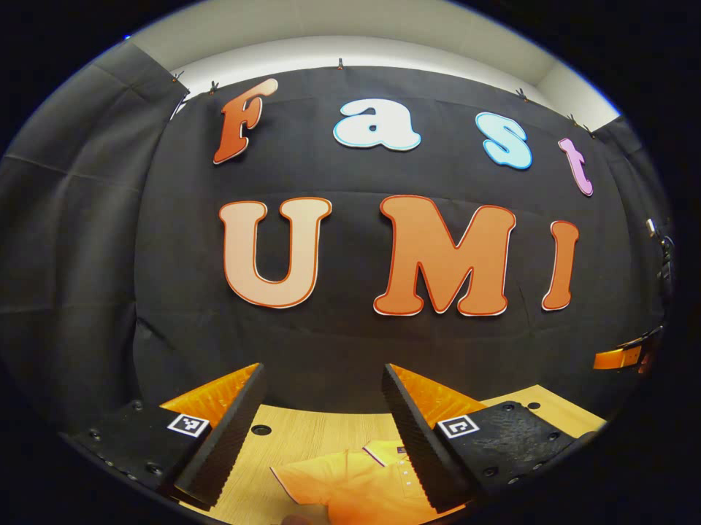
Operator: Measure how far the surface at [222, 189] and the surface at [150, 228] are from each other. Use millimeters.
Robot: 266 mm
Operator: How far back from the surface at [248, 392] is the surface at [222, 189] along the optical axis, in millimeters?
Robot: 478 mm
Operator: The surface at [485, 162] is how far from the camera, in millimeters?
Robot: 492 mm
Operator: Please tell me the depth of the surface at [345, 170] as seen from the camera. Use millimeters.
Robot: 547 mm
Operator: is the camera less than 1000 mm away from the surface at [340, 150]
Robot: Yes
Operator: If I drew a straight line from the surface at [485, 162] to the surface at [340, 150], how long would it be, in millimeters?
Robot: 389 mm
